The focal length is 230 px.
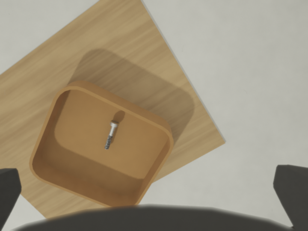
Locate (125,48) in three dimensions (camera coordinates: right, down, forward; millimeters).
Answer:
(-33, -76, 256)

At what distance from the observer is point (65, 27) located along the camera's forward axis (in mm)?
247

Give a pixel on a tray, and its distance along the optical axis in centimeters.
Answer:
(84, 141), 29.2 centimeters

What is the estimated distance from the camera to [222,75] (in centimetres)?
27.0

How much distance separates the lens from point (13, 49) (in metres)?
0.26

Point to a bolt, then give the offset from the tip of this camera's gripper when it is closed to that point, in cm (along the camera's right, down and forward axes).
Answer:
[111, 133], offset (-5.0, -0.4, 18.4)

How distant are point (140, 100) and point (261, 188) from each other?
21.9cm

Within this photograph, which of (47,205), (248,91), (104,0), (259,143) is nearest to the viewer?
(104,0)

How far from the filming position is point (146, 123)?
0.28 meters

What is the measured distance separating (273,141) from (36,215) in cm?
35.4

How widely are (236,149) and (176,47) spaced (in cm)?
15.8

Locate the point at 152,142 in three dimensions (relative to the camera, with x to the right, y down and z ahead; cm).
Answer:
(-0.2, 3.5, 29.4)

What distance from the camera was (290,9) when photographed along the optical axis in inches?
9.70

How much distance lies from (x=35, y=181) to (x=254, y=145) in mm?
304

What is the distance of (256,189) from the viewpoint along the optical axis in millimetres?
329

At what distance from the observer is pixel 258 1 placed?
0.798 feet

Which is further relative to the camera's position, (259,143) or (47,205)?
(47,205)

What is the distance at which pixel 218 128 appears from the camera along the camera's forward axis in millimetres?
294

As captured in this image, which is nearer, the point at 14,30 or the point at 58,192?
the point at 14,30
